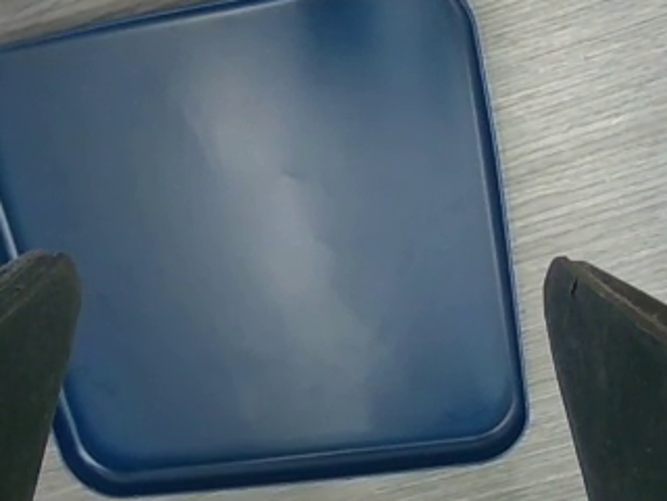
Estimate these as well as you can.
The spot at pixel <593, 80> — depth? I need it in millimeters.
~267 millimeters

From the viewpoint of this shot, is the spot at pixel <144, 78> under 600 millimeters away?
yes

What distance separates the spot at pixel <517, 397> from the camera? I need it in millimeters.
~315 millimeters

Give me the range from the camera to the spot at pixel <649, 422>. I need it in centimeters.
~10.7 centimeters

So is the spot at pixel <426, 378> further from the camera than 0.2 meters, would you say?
yes

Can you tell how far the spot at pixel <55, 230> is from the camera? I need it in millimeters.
~307 millimeters

